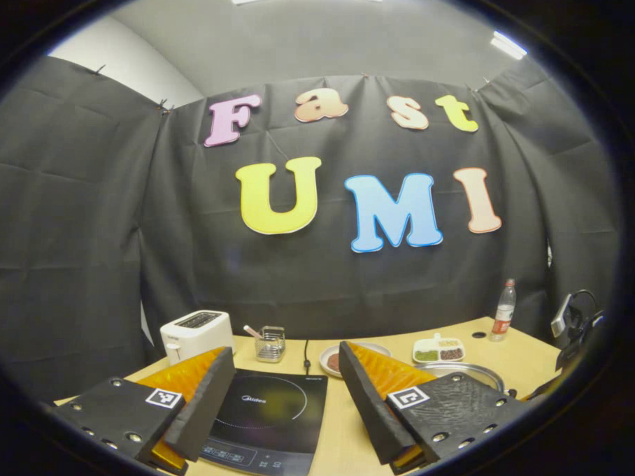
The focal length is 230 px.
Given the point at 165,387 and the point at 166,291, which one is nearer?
the point at 165,387

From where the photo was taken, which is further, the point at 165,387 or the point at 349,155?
the point at 349,155

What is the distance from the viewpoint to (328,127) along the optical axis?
2.951 feet

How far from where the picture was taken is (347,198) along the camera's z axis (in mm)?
848

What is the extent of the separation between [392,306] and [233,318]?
63.9 centimetres

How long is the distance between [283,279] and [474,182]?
99.0 cm

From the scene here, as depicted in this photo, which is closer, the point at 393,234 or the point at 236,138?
the point at 393,234

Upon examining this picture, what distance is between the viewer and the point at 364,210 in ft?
2.750

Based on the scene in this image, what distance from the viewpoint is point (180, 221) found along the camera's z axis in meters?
0.852

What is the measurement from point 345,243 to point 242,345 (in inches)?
23.02

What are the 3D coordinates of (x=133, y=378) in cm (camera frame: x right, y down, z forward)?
(-48.1, 45.1, 33.1)

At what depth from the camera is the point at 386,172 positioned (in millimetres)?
860

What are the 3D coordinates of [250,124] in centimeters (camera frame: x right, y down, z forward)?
(-31.0, -63.1, 92.5)

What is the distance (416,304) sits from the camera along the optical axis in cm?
79.4

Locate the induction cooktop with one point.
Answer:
(268, 421)

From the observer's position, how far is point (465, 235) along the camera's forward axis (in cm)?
80.9

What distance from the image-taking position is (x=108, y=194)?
25.92 inches

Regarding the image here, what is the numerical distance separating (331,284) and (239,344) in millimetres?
437
